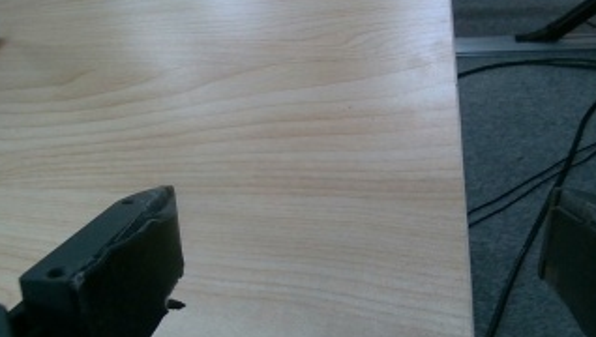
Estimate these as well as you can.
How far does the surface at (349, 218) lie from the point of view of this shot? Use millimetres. approximately 138 millimetres
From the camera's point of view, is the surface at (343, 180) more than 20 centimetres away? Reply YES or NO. NO
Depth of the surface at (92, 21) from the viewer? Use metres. approximately 0.284 metres
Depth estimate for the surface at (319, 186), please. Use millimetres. approximately 150 millimetres
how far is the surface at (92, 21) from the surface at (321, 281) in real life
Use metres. approximately 0.253 metres
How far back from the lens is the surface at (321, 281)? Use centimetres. approximately 12.4 centimetres
